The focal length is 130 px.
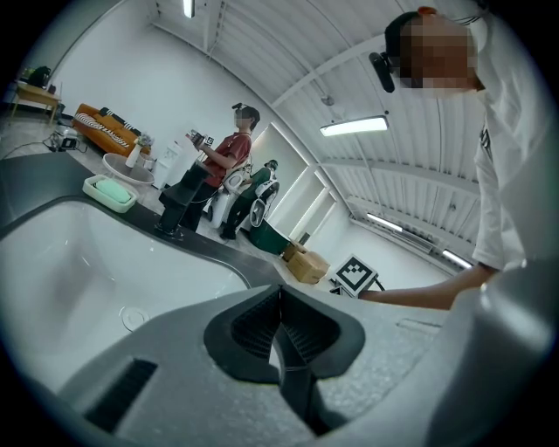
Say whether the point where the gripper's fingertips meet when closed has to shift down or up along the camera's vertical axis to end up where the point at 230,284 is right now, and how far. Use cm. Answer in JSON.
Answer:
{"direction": "down", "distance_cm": 11.0}

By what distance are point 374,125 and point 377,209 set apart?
2.857 meters

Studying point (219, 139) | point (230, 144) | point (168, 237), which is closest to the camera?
point (168, 237)

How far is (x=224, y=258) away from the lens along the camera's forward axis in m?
0.356

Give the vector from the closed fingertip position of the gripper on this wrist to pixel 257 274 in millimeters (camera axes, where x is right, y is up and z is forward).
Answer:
(-81, -123, 289)

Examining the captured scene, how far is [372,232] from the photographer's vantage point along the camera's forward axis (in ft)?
13.661

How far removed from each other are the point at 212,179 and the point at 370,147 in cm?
266.0

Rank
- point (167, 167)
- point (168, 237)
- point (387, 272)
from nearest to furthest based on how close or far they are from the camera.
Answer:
point (168, 237) → point (167, 167) → point (387, 272)

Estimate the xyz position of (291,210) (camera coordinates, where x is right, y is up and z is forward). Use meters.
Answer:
(0.331, 0.259, 3.910)

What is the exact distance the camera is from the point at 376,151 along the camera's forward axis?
6.435 feet

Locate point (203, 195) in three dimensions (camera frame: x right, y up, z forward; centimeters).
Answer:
(-67.3, 20.8, 106.1)

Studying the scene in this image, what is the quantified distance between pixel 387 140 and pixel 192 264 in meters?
2.742

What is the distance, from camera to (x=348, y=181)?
3609 mm

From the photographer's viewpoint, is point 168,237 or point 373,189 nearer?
point 168,237

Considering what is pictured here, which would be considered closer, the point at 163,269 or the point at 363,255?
the point at 163,269

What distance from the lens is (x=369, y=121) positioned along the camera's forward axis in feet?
4.174

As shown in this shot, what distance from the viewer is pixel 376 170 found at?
2.178 meters

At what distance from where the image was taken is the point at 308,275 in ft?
9.209

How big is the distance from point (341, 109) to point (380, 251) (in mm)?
4262

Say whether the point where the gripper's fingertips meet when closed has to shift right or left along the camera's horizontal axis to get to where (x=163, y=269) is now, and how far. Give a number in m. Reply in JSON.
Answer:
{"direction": "left", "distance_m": 0.250}

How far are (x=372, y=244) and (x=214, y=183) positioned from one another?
4.956m

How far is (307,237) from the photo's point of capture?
15.113 ft

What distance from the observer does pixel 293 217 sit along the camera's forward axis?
406.0 cm

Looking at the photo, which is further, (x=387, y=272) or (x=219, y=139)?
(x=387, y=272)

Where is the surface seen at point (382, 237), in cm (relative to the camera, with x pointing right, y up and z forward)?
(351.4, -63.9, 386.5)

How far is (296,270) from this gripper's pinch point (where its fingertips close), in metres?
3.060

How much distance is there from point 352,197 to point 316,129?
2.649 metres
